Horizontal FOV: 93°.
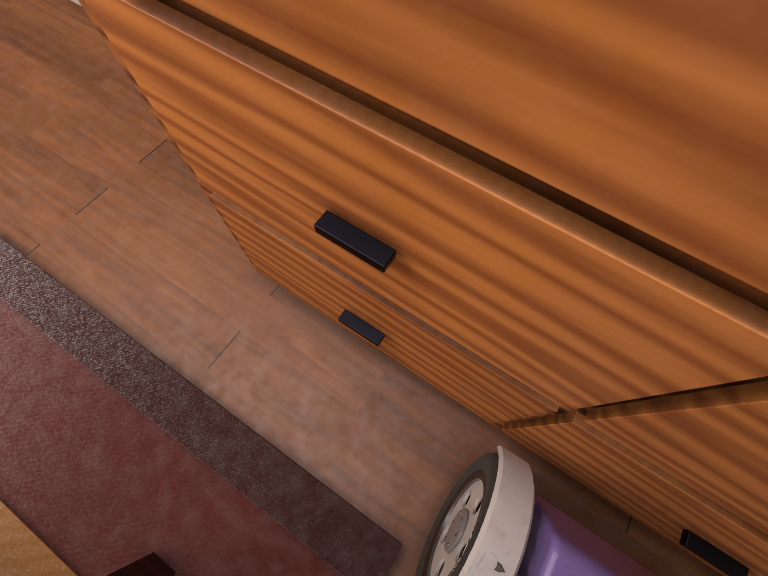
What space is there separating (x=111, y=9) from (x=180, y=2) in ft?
0.29

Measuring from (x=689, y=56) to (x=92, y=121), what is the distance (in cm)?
174.8

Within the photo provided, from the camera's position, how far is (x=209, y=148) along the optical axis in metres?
0.50

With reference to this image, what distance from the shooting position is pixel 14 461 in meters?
0.88

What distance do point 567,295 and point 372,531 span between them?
79.3 centimetres

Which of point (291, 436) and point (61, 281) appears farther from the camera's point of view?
point (61, 281)

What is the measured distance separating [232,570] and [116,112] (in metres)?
1.53

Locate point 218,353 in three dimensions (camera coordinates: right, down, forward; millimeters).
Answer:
(-459, 182, 1016)

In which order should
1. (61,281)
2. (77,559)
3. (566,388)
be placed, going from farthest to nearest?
(61,281) > (77,559) > (566,388)

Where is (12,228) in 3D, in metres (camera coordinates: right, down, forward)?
(-1.164, -0.186, 1.147)

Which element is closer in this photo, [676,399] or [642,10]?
[642,10]

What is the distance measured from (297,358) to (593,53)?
0.96m

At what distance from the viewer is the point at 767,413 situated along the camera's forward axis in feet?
0.94

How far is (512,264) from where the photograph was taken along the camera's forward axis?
0.32 metres

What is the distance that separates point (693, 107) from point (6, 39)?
7.614 ft

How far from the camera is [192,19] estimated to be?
33.3 cm

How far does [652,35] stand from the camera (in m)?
0.15

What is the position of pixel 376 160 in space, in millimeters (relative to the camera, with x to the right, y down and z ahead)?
(-6, -109, 314)

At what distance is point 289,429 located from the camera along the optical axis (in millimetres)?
945

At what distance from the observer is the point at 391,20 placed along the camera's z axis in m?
0.21

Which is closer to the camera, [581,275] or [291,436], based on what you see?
[581,275]

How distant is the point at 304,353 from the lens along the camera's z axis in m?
1.02

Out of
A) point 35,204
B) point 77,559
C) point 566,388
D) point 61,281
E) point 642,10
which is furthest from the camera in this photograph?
point 35,204
